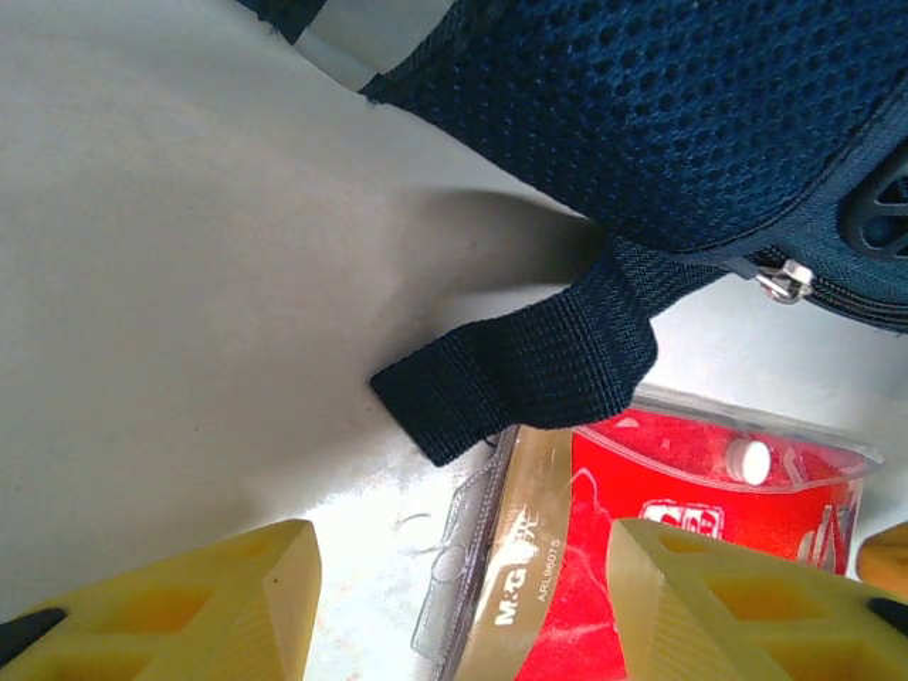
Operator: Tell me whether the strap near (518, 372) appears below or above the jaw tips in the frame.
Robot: above
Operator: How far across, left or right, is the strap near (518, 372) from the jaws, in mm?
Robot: right 11
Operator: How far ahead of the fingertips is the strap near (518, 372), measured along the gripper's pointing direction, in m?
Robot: 0.026
